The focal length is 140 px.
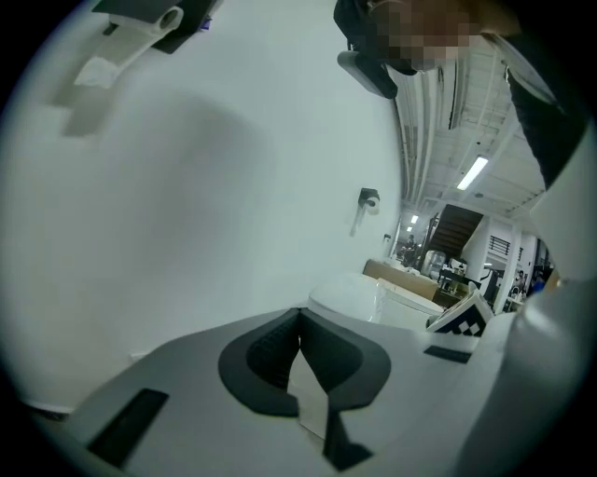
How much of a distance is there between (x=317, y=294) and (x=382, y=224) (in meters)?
1.755

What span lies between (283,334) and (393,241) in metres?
5.166

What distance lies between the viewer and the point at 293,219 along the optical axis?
1.434ft

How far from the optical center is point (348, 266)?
999 millimetres

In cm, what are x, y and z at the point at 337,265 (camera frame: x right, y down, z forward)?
(24.3, 15.8, 82.3)

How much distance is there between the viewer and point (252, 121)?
0.249m

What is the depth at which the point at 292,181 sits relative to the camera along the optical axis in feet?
1.277

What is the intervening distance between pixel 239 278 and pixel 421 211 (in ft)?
18.680

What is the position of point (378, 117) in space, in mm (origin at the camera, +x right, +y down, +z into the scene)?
(639, -952, 811)

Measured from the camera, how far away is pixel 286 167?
0.360 metres

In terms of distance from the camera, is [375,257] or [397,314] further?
[375,257]

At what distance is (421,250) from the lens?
401.3 centimetres

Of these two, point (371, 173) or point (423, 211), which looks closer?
point (371, 173)

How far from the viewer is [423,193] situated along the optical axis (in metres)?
2.835

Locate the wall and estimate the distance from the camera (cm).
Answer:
[187,187], 20.8 cm

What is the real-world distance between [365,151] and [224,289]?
0.983 meters

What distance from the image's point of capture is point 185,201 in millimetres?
212

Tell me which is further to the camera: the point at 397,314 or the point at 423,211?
the point at 423,211
